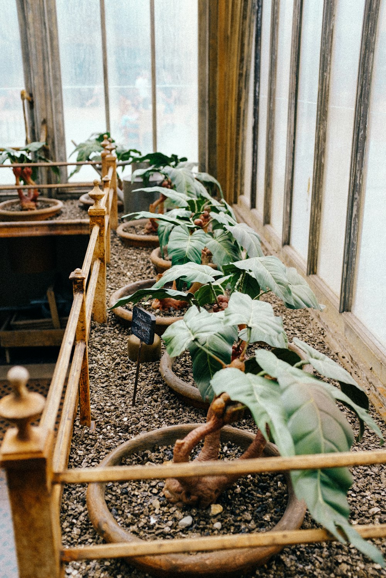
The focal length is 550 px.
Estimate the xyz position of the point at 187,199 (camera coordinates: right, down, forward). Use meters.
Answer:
(-0.03, -0.48, 2.98)

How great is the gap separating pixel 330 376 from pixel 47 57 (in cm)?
473

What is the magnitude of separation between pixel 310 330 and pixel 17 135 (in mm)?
3944

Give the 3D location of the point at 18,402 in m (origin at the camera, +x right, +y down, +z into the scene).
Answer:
(-0.30, 0.20, 0.96)

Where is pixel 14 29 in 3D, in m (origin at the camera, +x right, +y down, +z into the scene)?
(-1.66, -2.42, 5.16)

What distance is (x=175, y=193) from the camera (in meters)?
2.92

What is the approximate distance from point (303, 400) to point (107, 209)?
2737 millimetres

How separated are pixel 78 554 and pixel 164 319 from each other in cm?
159

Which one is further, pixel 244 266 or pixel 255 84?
pixel 255 84

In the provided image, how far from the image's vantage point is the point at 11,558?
3.02 m

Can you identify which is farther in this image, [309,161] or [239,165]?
[239,165]

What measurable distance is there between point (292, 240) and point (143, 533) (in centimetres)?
240

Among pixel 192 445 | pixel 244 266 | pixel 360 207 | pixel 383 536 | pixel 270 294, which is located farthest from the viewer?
pixel 270 294

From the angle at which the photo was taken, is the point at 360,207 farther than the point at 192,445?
Yes

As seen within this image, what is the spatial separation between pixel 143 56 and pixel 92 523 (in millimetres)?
4814

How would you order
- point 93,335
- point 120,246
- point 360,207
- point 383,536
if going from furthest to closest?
point 120,246, point 93,335, point 360,207, point 383,536

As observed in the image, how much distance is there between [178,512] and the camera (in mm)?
1578

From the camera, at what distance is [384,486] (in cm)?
177

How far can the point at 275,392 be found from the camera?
1269 millimetres

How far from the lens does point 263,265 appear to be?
1.91 meters

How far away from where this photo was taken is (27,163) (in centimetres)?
461

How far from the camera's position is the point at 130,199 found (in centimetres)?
465

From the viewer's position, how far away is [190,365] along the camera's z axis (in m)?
2.41
